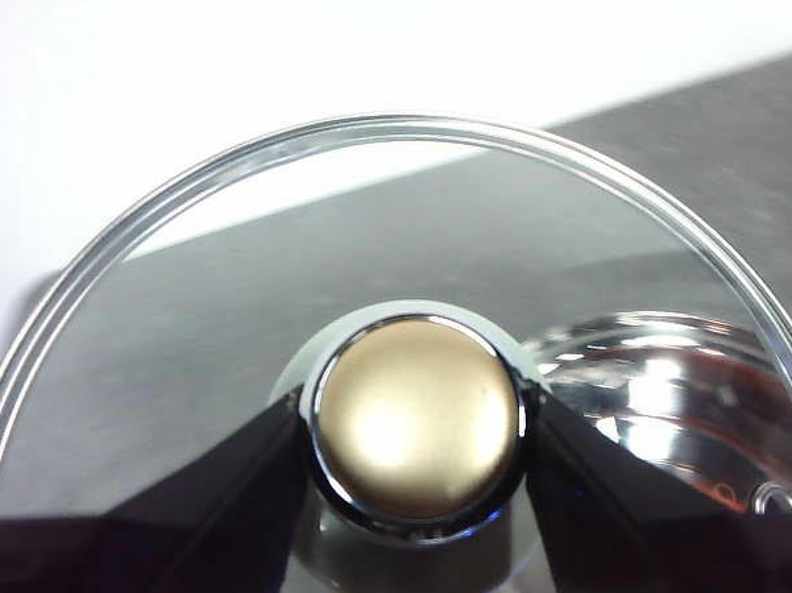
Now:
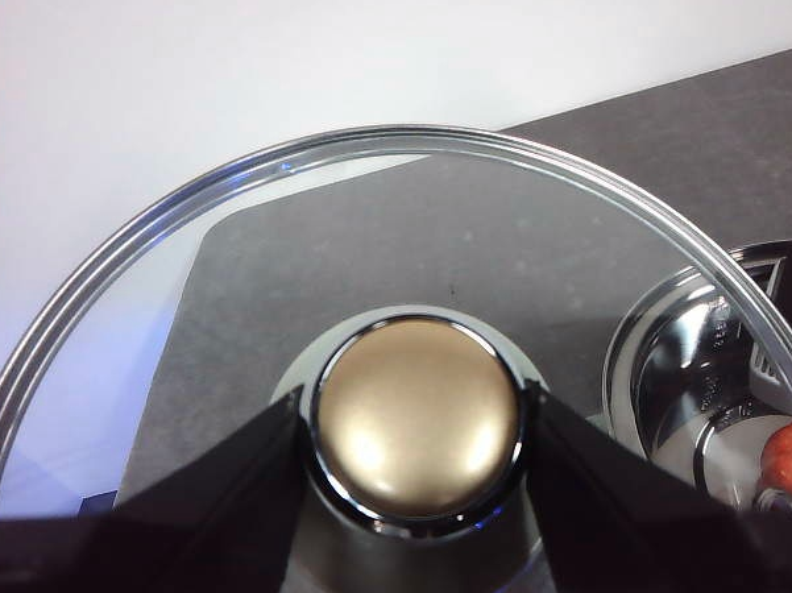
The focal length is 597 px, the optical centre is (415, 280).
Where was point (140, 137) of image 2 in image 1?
out of view
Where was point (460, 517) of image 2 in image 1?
moved
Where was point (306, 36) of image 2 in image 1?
[140, 90]
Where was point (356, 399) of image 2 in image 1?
moved
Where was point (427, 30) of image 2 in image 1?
[275, 87]
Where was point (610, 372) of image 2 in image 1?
hidden
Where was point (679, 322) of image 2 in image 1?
hidden
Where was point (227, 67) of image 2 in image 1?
[48, 122]
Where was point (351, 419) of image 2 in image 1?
moved
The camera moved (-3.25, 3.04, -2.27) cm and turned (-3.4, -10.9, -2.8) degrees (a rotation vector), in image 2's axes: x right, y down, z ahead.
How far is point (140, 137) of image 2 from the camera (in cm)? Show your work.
Match in image 1: out of view, so can't triangulate
Estimated depth ≈ 78.6 cm
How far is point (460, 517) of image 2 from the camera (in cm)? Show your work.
Match in image 1: it moved, so can't triangulate
Estimated depth ≈ 9.8 cm
